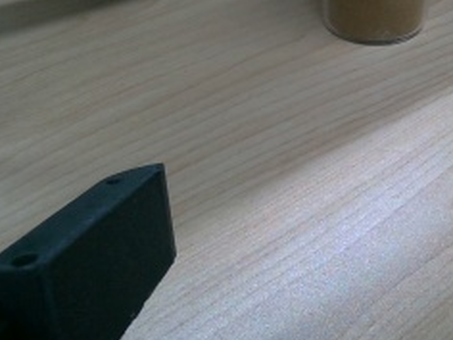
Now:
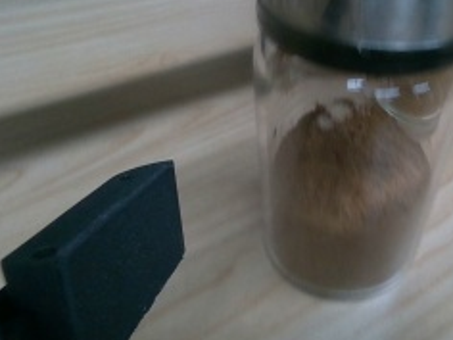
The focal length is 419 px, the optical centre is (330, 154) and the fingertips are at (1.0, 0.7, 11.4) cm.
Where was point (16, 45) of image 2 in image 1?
out of view
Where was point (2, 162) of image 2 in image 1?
out of view
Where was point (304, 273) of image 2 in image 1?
[350, 23]
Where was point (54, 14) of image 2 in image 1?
out of view
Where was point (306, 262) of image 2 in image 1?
[351, 9]
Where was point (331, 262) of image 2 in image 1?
[368, 3]
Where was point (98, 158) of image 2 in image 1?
out of view
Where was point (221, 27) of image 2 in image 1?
out of view
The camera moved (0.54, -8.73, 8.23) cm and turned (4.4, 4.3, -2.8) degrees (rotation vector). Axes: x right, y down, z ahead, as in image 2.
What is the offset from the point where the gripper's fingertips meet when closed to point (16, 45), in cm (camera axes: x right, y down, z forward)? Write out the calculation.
In image 1: out of view, so can't triangulate
Depth by eye: about 23.5 cm
Right of the camera: about -17.9 cm
Down from the camera: about -6.2 cm
From the fingertips = (right, down, depth) - fingertips = (-17.9, -6.2, 23.5) - (1.0, 0.7, 11.4) = (-18.9, -6.9, 12.1) cm
Would the fingertips close on that exact spot? no
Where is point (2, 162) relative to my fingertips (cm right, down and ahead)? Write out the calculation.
In image 1: out of view, so can't triangulate
Depth by eye: about 16.9 cm
Right of the camera: about -13.4 cm
Down from the camera: about 0.3 cm
From the fingertips = (right, down, depth) - fingertips = (-13.4, 0.3, 16.9) - (1.0, 0.7, 11.4) = (-14.4, -0.4, 5.5) cm
Would the fingertips close on that exact spot? no
